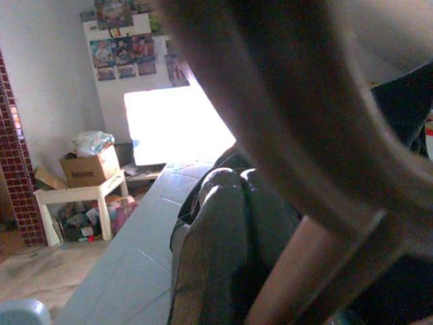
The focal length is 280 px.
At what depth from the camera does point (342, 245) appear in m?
0.062

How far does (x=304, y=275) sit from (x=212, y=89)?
0.049m

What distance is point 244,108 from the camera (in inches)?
2.38

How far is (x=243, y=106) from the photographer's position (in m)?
0.060

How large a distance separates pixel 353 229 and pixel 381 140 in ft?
0.067

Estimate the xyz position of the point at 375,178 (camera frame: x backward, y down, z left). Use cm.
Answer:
(-6.0, 0.4, -3.4)

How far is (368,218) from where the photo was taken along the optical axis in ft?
0.201

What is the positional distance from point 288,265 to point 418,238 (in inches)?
1.16

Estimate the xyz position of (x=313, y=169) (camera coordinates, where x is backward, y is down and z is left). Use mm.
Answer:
(-62, 2, -21)

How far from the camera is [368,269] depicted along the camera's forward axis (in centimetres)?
6.3

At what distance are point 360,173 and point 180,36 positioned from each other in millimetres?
49

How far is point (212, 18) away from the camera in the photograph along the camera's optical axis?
0.056 m

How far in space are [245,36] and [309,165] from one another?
31mm

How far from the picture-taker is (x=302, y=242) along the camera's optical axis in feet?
0.217

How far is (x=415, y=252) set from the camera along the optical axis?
0.061 m

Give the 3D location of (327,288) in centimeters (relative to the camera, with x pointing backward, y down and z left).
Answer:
(-6.7, 3.1, -2.6)

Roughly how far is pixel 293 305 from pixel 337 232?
0.023m

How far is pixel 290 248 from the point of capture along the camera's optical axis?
0.069 meters
